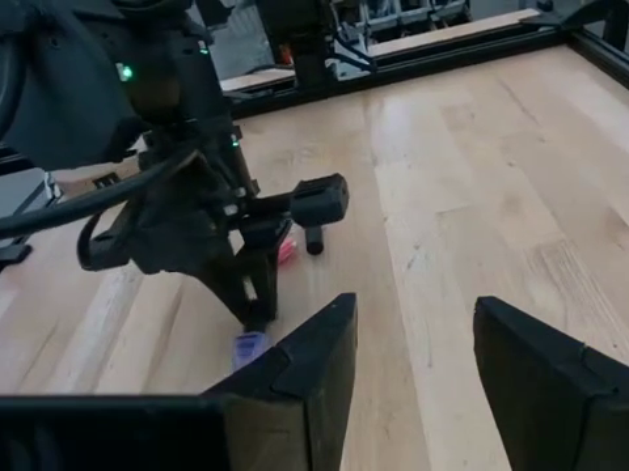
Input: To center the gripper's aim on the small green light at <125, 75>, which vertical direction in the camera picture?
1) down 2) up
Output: 2
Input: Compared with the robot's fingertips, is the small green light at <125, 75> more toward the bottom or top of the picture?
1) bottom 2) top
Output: 2
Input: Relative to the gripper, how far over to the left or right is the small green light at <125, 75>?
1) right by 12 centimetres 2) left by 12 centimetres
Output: 2
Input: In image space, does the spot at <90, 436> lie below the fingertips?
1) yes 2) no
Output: 1
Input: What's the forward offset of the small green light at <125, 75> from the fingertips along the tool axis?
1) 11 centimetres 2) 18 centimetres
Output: 1
